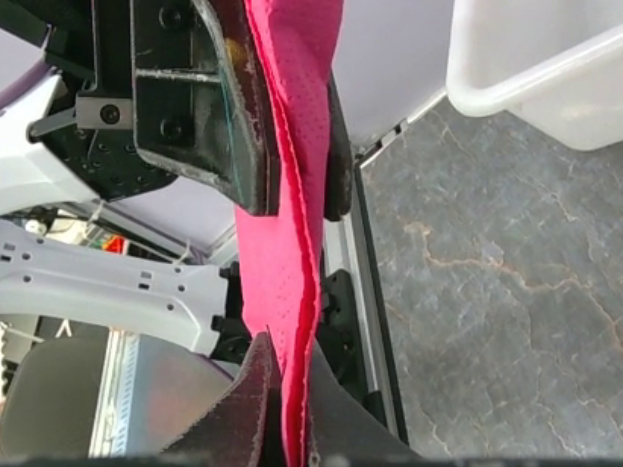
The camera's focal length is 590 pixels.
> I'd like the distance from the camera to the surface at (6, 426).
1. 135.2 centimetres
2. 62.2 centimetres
1
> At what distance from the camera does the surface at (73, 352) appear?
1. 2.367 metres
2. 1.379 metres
2
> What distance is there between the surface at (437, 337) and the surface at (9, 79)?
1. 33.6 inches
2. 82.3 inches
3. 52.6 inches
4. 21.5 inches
4
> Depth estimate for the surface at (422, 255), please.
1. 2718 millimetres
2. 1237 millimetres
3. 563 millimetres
3
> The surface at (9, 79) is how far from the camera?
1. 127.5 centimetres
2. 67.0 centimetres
2
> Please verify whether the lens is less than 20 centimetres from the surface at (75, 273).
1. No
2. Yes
1
